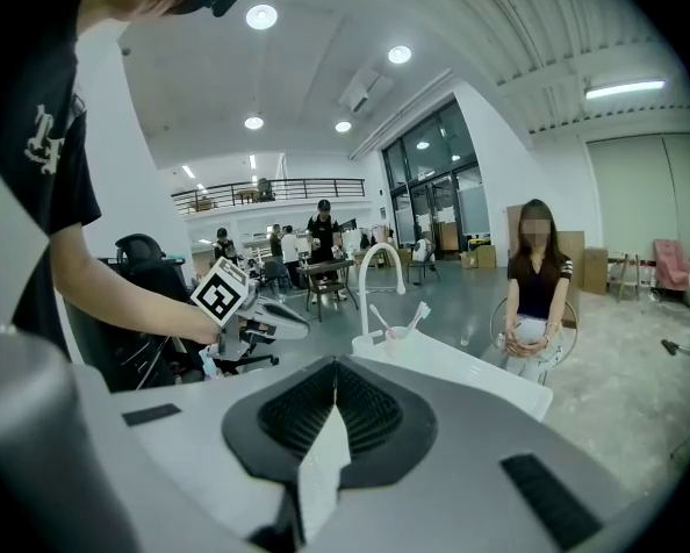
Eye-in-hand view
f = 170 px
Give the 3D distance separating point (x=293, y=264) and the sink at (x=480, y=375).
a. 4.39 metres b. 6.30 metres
a
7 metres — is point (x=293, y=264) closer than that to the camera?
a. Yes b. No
a
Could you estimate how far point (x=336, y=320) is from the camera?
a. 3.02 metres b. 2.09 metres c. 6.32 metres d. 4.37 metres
b
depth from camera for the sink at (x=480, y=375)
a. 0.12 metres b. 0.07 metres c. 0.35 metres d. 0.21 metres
c
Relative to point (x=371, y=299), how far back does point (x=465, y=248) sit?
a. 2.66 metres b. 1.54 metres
b
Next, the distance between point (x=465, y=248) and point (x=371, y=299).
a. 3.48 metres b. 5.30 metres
a
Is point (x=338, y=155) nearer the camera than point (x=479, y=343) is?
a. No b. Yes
a
